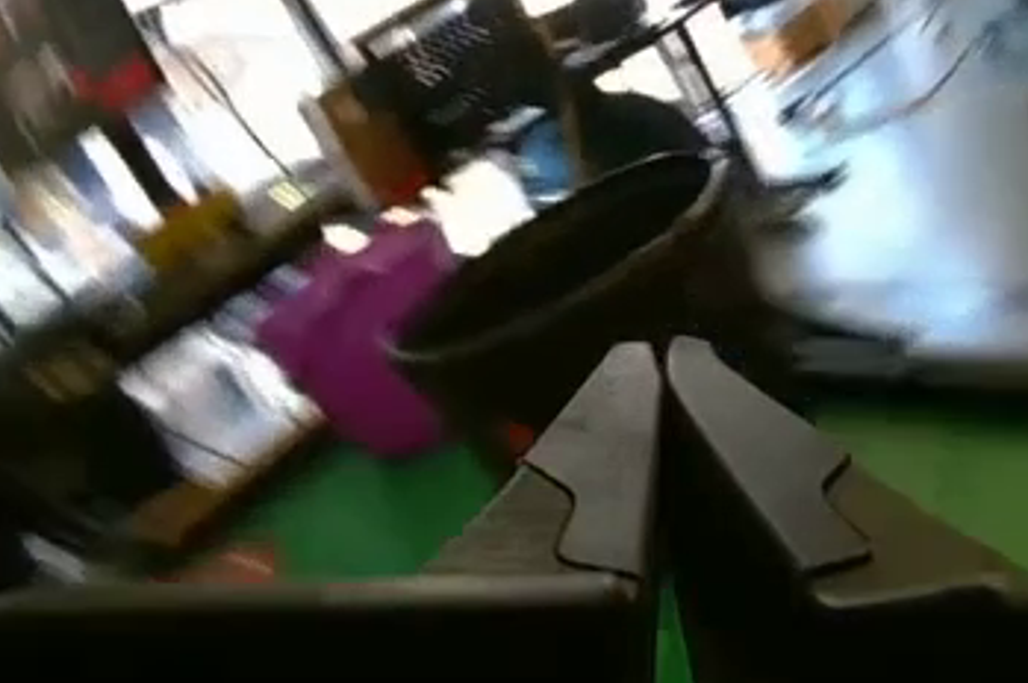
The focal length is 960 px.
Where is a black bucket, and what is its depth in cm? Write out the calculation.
Position in the image: (625, 266)
Edge pixels: (426, 395), (739, 218)
Apparent size = sqrt((739 - 426)**2 + (395 - 218)**2) = 360 px
Real size ~ 14.7 cm
Distance = focal length * real size / apparent size = 960 * 14.7 / 360 = 39.2 cm
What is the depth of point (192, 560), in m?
0.715
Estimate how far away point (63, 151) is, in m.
1.457
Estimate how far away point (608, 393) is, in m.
0.090
